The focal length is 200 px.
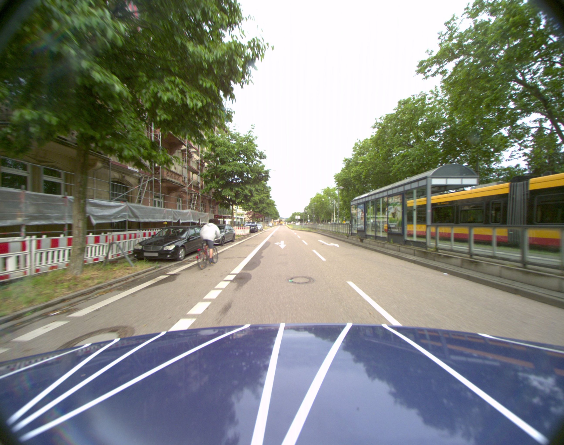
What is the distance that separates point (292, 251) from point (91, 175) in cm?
1055

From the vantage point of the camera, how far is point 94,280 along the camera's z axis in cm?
521

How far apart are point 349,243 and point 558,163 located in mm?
32497

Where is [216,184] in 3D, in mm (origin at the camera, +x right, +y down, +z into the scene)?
(-6403, -3861, 19015)

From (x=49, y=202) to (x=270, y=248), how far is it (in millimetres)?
9546

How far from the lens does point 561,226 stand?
7802mm

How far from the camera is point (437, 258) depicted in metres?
6.47

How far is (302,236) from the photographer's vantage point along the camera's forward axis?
21503mm

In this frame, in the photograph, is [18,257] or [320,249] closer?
[18,257]

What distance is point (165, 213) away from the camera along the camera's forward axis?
12353 millimetres

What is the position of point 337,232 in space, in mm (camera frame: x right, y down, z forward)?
(5241, 755, 19054)

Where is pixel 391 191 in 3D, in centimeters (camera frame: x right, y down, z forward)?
(527, -161, 964)

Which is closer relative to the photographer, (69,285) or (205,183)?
(69,285)

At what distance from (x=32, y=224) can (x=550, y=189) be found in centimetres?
1857

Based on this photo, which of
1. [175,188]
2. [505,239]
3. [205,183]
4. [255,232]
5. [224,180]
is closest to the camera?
[505,239]

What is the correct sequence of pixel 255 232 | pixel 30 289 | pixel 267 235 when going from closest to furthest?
pixel 30 289 → pixel 267 235 → pixel 255 232

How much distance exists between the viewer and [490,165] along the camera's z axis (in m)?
21.0

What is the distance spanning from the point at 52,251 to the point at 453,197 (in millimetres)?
18927

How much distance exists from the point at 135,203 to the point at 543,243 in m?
20.0

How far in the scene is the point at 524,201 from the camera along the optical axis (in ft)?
29.7

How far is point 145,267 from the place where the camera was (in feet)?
22.0

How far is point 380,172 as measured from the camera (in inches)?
1173

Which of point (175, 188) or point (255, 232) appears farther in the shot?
point (255, 232)
